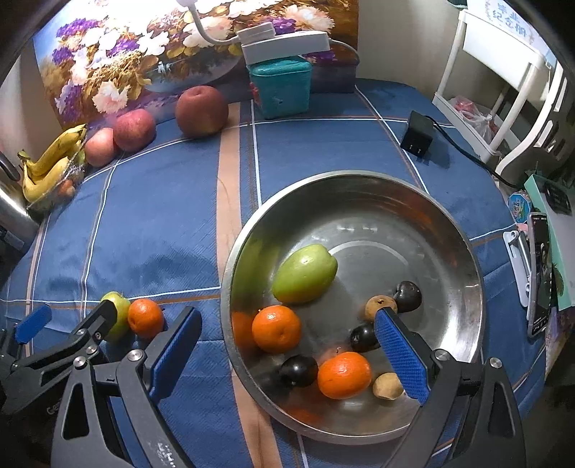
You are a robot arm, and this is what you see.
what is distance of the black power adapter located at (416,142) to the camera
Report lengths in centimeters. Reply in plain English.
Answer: Measured from the camera, the black power adapter located at (416,142) is 23.2 centimetres away.
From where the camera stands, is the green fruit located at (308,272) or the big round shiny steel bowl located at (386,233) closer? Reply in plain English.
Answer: Of the green fruit located at (308,272) and the big round shiny steel bowl located at (386,233), nearest the camera position is the green fruit.
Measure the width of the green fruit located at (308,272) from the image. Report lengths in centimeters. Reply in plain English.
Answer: Edge to edge, the green fruit located at (308,272) spans 5.2 centimetres.
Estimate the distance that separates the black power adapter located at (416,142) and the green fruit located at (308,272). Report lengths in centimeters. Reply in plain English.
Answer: The black power adapter located at (416,142) and the green fruit located at (308,272) are 23.5 centimetres apart.
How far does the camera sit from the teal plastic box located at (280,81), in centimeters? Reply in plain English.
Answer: The teal plastic box located at (280,81) lies at roughly 22.8 centimetres from the camera.
